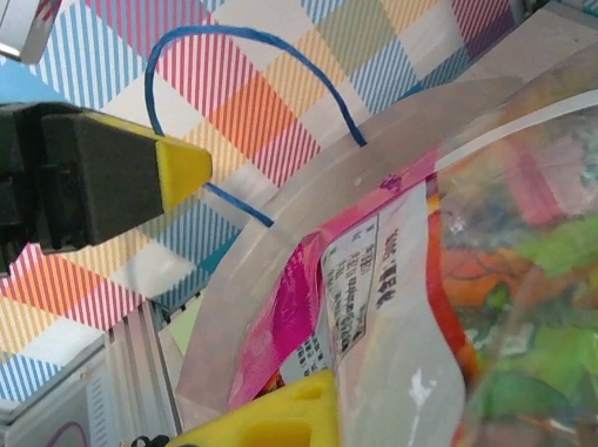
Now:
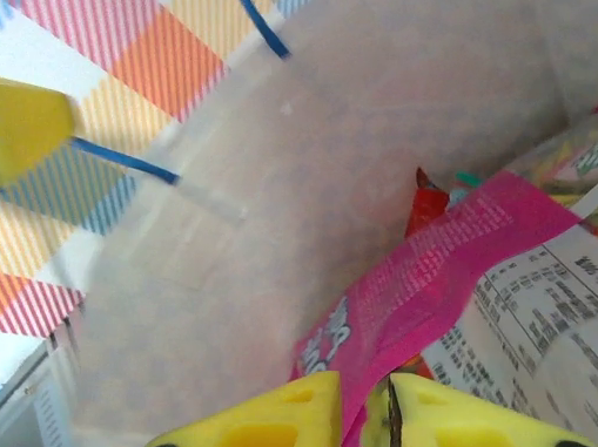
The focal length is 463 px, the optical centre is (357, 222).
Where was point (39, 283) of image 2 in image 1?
[112, 284]
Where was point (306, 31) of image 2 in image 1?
[379, 130]
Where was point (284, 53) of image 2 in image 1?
[363, 143]
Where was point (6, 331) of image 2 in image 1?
[76, 319]
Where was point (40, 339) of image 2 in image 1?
[101, 332]
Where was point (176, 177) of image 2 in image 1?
[273, 223]
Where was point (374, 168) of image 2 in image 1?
hidden
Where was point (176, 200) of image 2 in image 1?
[269, 239]
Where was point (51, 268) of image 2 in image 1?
[124, 272]
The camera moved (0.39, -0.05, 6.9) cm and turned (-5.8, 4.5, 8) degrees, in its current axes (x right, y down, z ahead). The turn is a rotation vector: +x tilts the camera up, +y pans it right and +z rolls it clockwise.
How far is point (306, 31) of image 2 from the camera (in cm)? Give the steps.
Match in image 1: (379, 130)
Lens distortion: small
With the camera's turn undone = (379, 130) rotated by (5.8, -4.5, -8) degrees = (326, 81)
Shift in y = 81 - 31 = 50 px
Pixels from centre = 81 - 222 = -141 px
Depth = (focal length * move down - pixels from centre * move ahead) / shift = (463 * (-0.05) - (-141) * 6.9) / 50 = (-23.15 - (-972.9)) / 50 = 949.75 / 50 = 19.0 cm
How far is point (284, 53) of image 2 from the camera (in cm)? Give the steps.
Match in image 1: (363, 143)
Lens distortion: small
With the camera's turn undone = (363, 143) rotated by (5.8, -4.5, -8) degrees = (312, 96)
Shift in y = 96 - 53 = 43 px
Pixels from centre = 96 - 222 = -126 px
Depth = (focal length * move down - pixels from centre * move ahead) / shift = (463 * (-0.05) - (-126) * 6.9) / 43 = (-23.15 - (-869.4)) / 43 = 846.25 / 43 = 19.7 cm
